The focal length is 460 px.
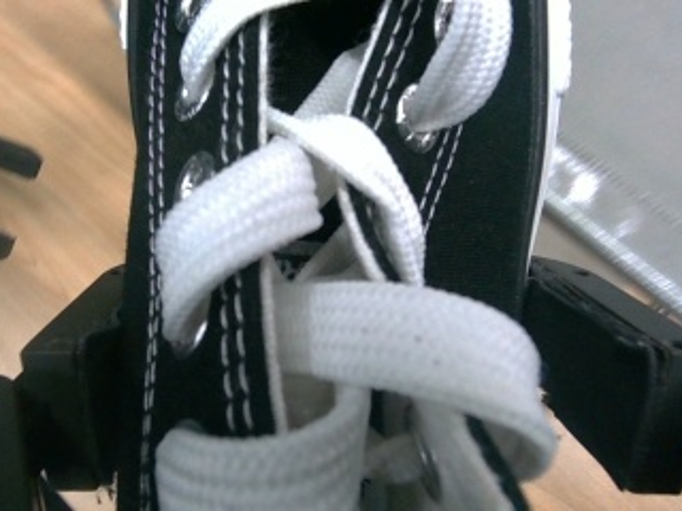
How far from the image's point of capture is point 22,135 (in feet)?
1.222

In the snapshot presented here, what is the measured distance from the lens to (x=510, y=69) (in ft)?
0.230

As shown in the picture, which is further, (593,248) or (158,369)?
(593,248)

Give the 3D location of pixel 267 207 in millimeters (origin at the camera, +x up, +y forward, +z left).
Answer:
(5, 52, 8)

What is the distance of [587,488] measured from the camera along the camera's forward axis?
12.88 inches

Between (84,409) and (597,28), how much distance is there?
0.462 meters

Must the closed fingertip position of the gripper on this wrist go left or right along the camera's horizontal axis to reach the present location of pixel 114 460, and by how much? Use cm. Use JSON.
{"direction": "left", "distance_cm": 3.3}

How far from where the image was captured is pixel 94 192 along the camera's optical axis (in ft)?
1.191

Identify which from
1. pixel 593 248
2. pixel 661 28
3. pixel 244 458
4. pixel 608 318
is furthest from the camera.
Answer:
pixel 661 28

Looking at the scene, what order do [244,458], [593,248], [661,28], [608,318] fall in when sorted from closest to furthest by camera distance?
[244,458], [608,318], [593,248], [661,28]

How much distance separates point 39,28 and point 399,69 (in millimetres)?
468

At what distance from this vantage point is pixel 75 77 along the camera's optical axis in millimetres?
384

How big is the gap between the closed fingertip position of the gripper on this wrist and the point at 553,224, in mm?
298

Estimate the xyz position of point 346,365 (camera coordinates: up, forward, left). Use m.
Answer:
(-0.013, 0.054, -0.001)

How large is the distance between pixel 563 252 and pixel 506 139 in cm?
31.9

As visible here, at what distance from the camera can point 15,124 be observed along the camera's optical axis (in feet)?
1.229

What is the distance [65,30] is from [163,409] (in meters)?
0.460

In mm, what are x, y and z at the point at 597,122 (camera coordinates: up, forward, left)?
(105, 379, -200)

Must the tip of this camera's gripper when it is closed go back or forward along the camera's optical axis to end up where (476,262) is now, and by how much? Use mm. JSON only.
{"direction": "back", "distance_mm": 37}

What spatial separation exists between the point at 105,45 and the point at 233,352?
0.437 metres

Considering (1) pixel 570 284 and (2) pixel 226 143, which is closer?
(2) pixel 226 143

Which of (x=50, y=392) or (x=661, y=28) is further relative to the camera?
(x=661, y=28)

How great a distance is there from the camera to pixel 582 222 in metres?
0.363

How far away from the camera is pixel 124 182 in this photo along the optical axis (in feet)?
1.199

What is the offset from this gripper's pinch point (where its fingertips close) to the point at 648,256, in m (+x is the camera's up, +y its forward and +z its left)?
(0.006, 0.246, -0.226)

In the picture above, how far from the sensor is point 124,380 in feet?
0.214
